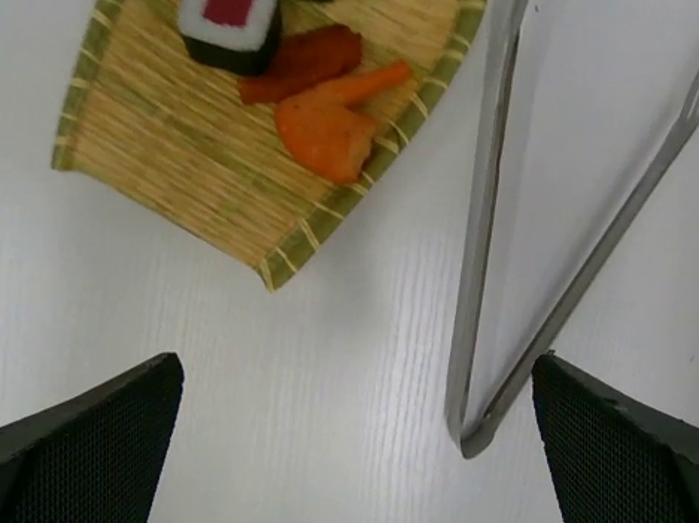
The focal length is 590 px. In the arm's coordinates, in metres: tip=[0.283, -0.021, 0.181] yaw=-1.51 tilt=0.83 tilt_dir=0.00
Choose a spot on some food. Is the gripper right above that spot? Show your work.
Food: at (227, 20)
Where the gripper would land: (335, 303)
Error right in the picture ≈ -0.051 m
Error up in the picture ≈ 0.133 m
Picture right, in the arm's axes = (cos(yaw), sin(yaw)) = (cos(-1.51), sin(-1.51)) = (0.061, -0.998)
Picture up, in the arm's axes = (-sin(yaw), cos(yaw)) = (0.998, 0.061)
Move = error right × picture right + error up × picture up = -0.051 × (0.061, -0.998) + 0.133 × (0.998, 0.061) = (0.130, 0.059) m
New position = tip + move = (0.283, -0.021) + (0.130, 0.059) = (0.413, 0.038) m
Distance to move = √(0.130² + 0.059²) = 0.143 m
Lined up (within 0.02 m)? 0.143 ≥ 0.02, so no
